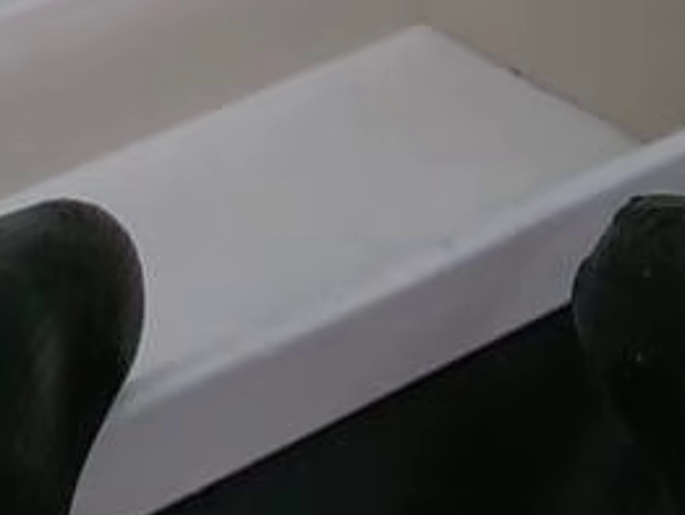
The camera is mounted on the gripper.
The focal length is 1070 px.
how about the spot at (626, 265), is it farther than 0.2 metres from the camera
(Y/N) N
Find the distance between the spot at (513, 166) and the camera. 0.16 metres
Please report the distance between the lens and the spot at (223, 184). 0.16 metres
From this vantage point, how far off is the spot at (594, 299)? 0.10 metres
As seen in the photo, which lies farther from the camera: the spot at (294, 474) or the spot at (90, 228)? the spot at (294, 474)
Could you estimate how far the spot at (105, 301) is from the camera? 0.09 metres
